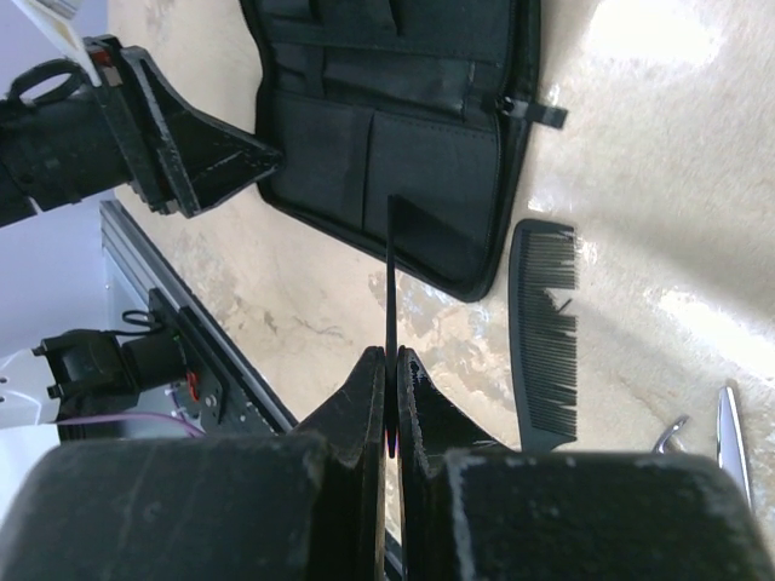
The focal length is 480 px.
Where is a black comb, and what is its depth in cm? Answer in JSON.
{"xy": [541, 260], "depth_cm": 23.2}
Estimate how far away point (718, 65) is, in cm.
16.9
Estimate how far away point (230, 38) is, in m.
0.380
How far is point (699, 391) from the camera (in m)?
0.197
